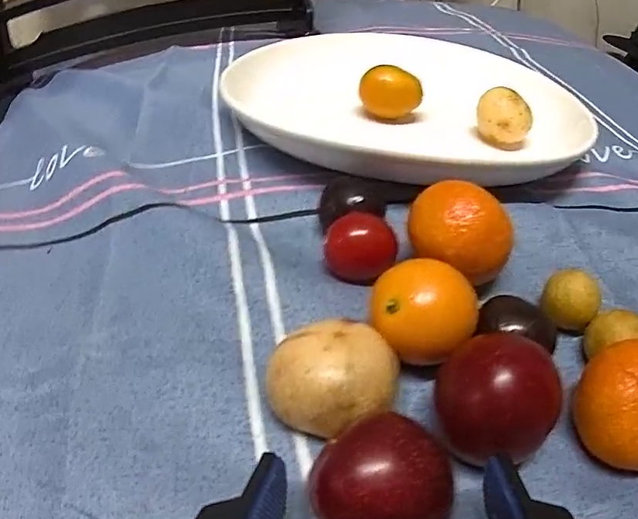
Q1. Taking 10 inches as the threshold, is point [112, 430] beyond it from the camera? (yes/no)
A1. No.

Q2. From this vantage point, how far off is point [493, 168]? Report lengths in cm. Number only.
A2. 21.4

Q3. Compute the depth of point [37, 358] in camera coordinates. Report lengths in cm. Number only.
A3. 16.7

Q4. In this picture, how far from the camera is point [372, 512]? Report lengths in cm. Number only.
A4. 8.9

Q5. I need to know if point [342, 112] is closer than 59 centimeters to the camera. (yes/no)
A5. Yes.

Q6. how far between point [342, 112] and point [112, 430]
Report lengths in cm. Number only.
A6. 25.1

